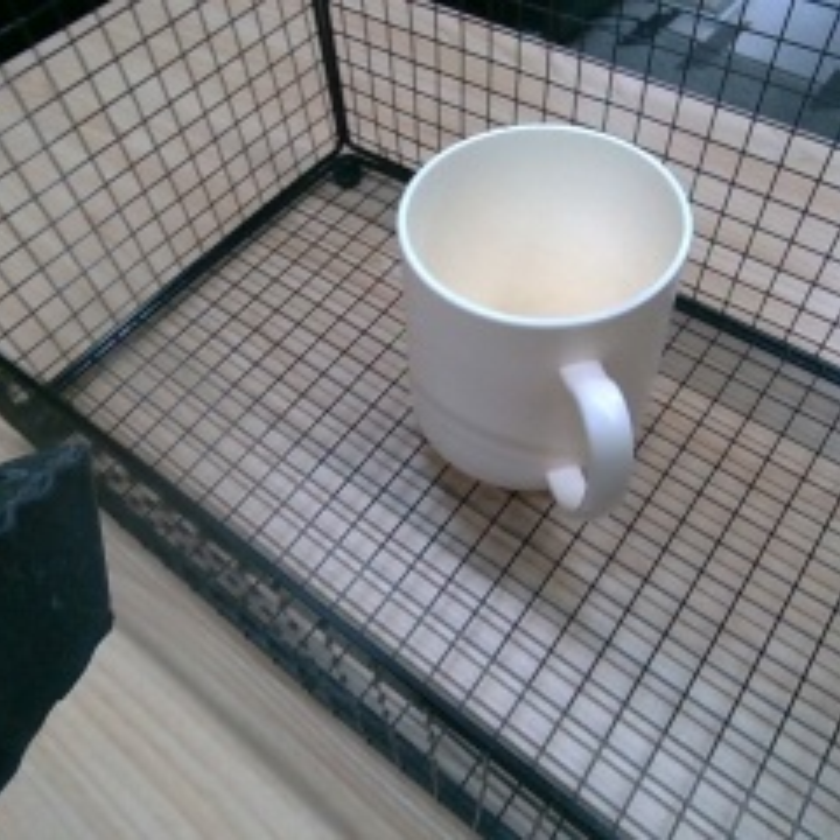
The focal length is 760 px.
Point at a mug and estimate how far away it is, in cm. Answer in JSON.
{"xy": [544, 299], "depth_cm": 27.6}
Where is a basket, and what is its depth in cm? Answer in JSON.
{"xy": [110, 225], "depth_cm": 37.4}
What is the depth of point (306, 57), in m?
0.45
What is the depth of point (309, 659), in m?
0.24
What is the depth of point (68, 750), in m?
0.24
